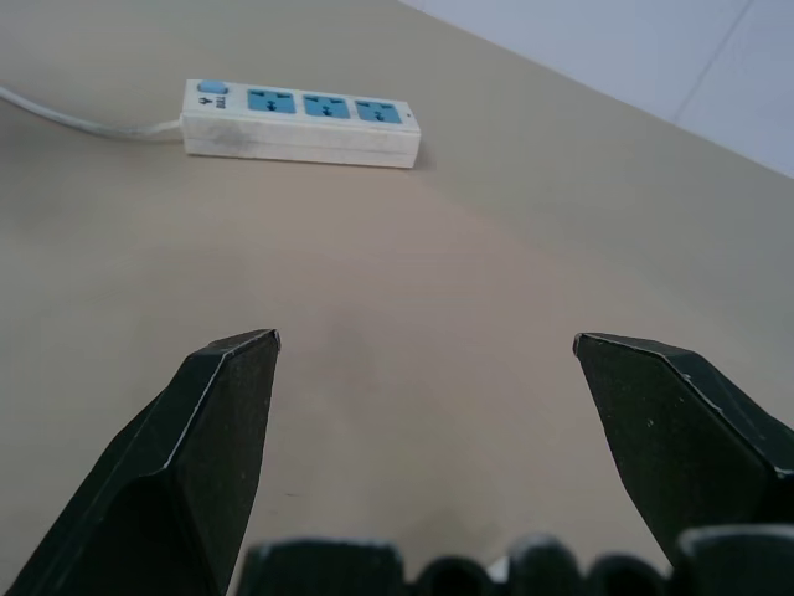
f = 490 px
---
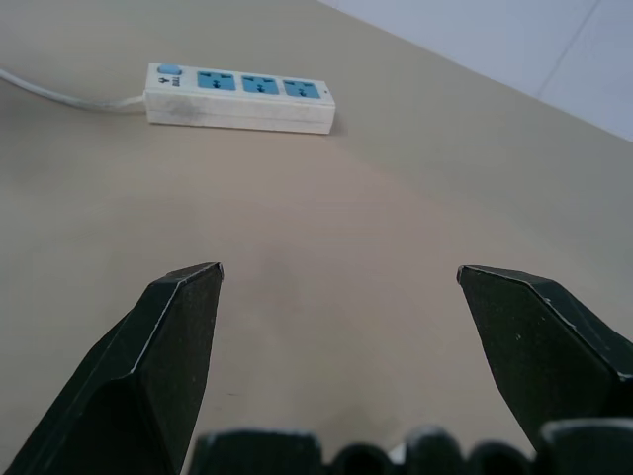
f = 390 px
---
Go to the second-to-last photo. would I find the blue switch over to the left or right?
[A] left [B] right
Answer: [A] left
